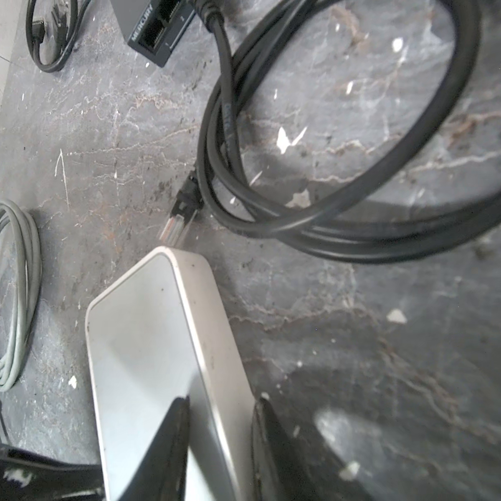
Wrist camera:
Query: Which sideways direction is toward the thin black coil seen at (51, 67) for the gripper, left or right?
Result: left
Query: Which way must the grey coil seen at (33, 268) move, left or right in the image, to line up with the gripper?
Result: right
Query: For the gripper to reach the thin black coil seen at (51, 67), is the correct image-space direction down or up?
Result: up
